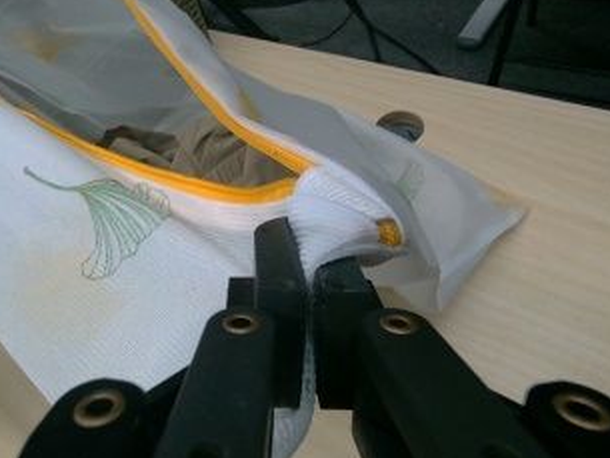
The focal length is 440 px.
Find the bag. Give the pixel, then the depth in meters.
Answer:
(75, 229), 0.164 meters

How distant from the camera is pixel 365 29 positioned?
1558 millimetres

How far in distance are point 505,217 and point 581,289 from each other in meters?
0.078

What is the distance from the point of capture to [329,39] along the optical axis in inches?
61.41

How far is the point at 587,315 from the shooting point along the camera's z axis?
34.7 centimetres

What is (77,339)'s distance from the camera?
149mm

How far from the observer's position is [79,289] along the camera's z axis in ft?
0.509

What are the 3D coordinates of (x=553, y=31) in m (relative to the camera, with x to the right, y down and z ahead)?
(0.744, -0.600, 1.395)

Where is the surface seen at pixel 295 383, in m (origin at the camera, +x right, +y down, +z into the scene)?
(-0.002, 0.028, 0.080)

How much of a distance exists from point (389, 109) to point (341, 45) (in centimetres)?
116.6

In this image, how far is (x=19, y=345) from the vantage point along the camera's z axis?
15.5 cm

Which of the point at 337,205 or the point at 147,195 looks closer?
the point at 337,205

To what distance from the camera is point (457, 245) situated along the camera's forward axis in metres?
0.388

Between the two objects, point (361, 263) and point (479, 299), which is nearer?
point (361, 263)

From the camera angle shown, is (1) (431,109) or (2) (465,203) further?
(1) (431,109)

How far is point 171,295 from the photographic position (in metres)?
0.143

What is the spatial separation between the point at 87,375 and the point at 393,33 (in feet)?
5.226

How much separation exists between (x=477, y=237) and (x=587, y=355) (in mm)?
114
